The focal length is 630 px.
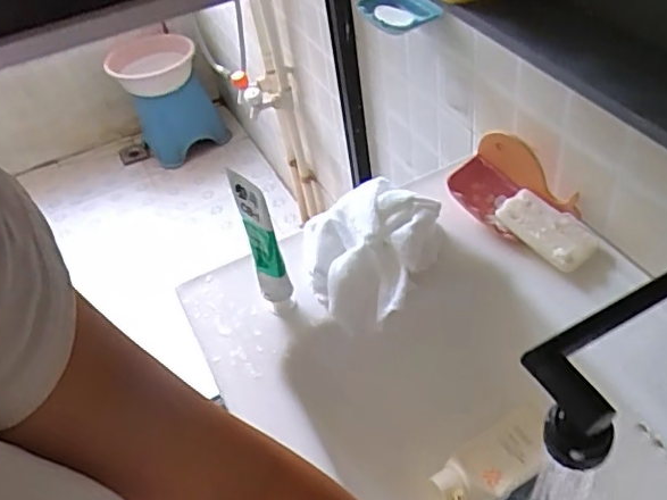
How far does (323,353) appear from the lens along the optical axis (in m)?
0.734

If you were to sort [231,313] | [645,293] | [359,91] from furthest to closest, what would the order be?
[359,91]
[231,313]
[645,293]

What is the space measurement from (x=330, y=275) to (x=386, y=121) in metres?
0.578

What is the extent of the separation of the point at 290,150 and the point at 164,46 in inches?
38.97

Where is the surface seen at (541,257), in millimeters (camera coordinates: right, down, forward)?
(245, 9, 734)

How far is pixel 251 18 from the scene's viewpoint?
1.826 metres

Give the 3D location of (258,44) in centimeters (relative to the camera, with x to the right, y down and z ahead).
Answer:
(-21.2, -58.3, 181.7)

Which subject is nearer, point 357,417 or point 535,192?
point 357,417

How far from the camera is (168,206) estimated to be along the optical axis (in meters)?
2.514

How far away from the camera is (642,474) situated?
60.8 cm

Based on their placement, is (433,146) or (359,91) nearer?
(433,146)

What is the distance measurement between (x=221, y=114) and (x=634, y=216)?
238.0 centimetres

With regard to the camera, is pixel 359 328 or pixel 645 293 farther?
pixel 359 328

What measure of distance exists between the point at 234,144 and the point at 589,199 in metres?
2.198

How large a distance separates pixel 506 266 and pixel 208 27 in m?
1.901

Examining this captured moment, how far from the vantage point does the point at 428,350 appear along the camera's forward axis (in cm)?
71.7

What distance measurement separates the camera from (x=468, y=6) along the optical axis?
65.2cm

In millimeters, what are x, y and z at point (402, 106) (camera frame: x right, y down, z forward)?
(126, -261, 1146)

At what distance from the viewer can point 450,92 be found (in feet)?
3.126

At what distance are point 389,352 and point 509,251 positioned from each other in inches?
7.60

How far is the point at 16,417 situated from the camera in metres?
0.222

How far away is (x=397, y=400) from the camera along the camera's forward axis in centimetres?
71.3

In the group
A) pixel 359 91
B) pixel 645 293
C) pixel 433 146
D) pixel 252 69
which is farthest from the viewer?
pixel 252 69
